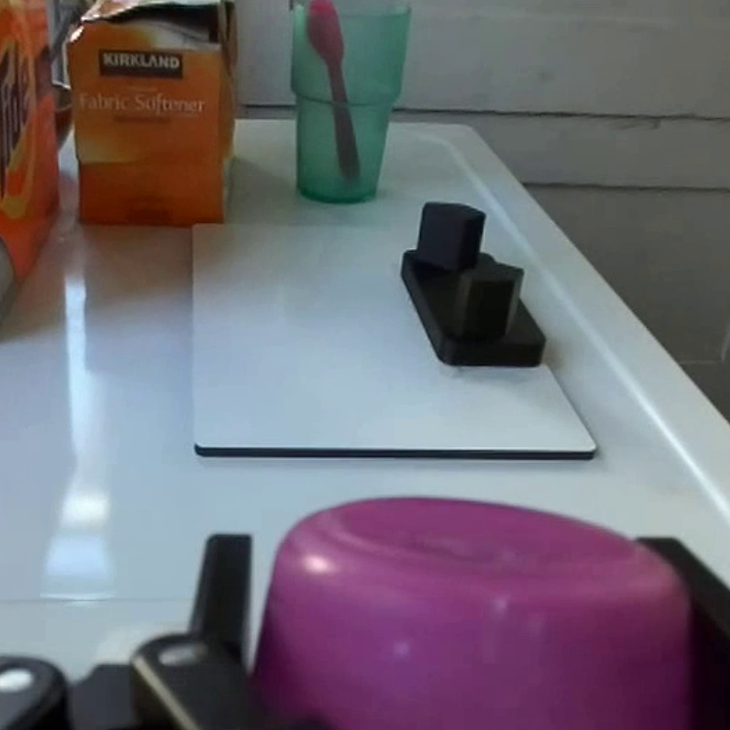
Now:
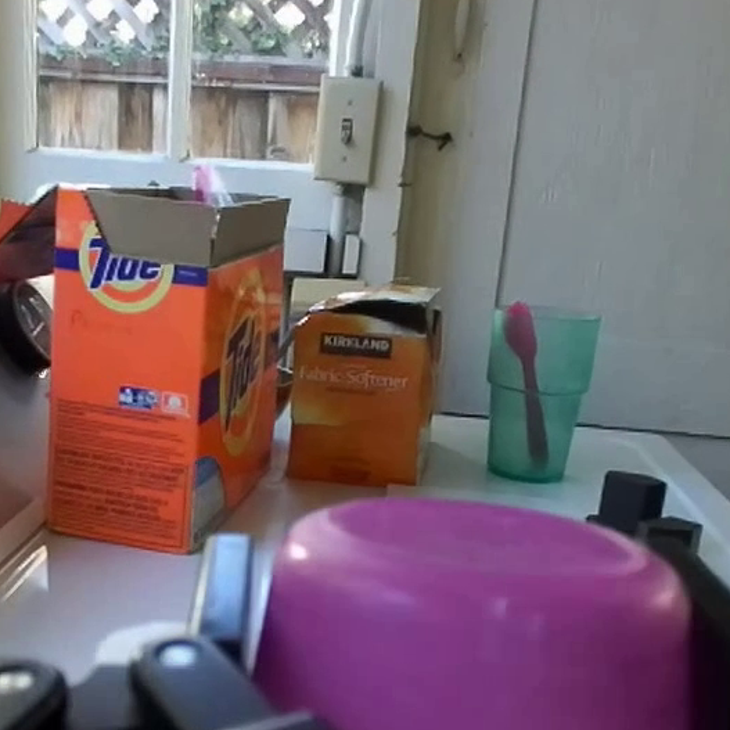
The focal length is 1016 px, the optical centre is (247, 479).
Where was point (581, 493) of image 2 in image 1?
[395, 216]
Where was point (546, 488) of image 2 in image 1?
[359, 209]
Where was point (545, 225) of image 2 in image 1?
out of view
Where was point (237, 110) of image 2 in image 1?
out of view
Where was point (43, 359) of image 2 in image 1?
out of view
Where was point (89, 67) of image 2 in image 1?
out of view
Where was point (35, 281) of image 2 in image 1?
out of view
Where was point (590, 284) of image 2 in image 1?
out of view
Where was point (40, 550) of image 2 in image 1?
out of view
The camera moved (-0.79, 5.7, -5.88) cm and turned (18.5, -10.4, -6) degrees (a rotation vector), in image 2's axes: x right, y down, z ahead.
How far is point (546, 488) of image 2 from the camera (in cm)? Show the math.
Match in image 1: (359, 209)
Lens distortion: small
Without the rotation = (359, 209) rotated by (-18.5, 10.4, 6) degrees = (557, 563)
Shift in y = 563 - 488 = 75 px
Pixels from centre = 563 - 479 = 84 px
Depth = (focal length * move down - pixels from centre * move ahead) / shift = (1016 * 5.7 - 84 * (-5.88)) / 75 = (5791.2 - (-493.92)) / 75 = 6285.12 / 75 = 83.8 cm
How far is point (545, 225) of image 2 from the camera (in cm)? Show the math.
Match in image 1: out of view, so can't triangulate
Depth ≈ 120.8 cm
